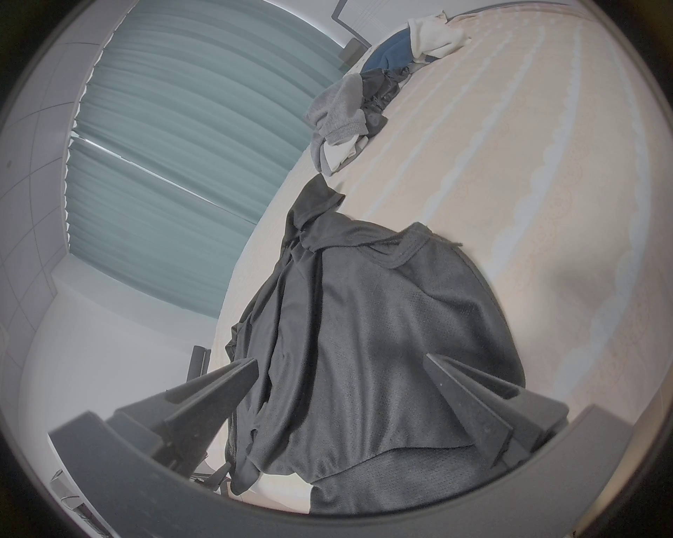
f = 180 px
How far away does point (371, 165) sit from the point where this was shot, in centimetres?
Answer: 25.8 cm.
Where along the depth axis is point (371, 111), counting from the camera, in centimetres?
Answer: Its depth is about 28.2 cm.
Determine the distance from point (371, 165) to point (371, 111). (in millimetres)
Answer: 146 mm or so.
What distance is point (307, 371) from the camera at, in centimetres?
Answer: 17.9 cm, roughly.
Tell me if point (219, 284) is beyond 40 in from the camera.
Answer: Yes.
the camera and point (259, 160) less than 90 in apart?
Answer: Yes.
